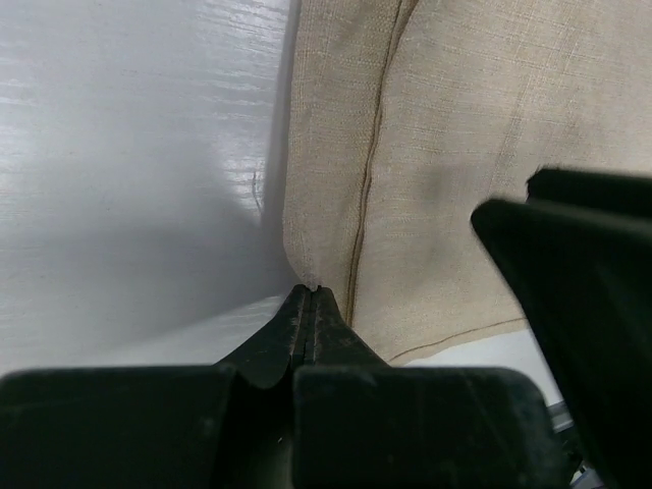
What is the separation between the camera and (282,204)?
138 mm

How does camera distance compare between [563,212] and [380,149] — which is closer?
[563,212]

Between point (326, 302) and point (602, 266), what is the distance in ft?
0.24

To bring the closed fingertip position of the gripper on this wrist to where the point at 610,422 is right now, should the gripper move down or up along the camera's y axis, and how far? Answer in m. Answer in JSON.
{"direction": "down", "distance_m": 0.025}

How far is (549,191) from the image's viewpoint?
136mm

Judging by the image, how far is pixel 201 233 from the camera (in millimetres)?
130

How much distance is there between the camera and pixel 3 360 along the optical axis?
118 millimetres

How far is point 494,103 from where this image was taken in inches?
6.13

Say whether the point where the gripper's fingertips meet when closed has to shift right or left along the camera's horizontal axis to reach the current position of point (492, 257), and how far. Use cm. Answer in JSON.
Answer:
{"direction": "right", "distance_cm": 5.4}

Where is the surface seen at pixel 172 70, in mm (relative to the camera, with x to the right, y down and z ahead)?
(-42, -48, 106)

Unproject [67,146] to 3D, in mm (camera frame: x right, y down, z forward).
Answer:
(-68, -27, 102)

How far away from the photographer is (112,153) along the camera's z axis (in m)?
0.11

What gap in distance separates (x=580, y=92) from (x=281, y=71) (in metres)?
0.14

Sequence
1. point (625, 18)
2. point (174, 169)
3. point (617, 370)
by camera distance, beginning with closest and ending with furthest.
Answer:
point (617, 370)
point (174, 169)
point (625, 18)

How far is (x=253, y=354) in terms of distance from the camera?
0.08 metres

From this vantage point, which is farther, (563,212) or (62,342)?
(62,342)

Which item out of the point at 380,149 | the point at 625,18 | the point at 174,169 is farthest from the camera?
the point at 625,18

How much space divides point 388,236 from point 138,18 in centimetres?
10.9

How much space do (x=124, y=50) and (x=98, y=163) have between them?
30 mm

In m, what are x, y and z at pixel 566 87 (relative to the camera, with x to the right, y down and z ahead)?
(0.101, -0.070, 0.168)

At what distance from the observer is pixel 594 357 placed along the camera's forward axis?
3.82 inches

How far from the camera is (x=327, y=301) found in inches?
4.88

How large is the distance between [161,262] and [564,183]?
13.5 centimetres

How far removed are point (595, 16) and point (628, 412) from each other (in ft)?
0.50

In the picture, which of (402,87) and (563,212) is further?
(402,87)

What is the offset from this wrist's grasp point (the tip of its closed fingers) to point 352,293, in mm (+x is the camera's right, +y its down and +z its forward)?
(16, 2, 17)

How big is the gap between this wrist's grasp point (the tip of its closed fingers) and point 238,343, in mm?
37
